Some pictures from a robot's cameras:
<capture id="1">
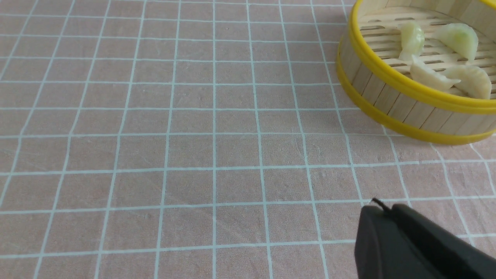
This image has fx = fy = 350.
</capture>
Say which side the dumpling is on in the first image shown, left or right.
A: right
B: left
A: right

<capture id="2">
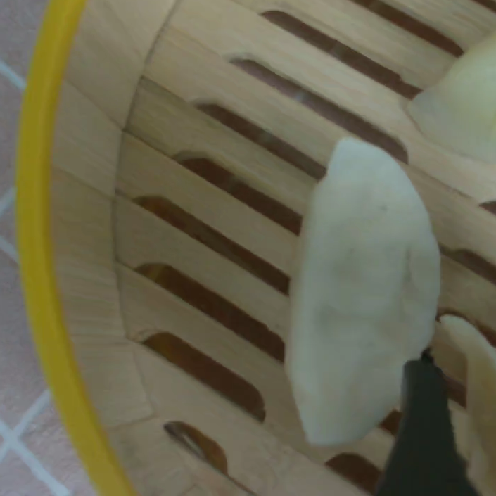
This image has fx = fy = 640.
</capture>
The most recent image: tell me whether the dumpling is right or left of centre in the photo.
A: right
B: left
A: right

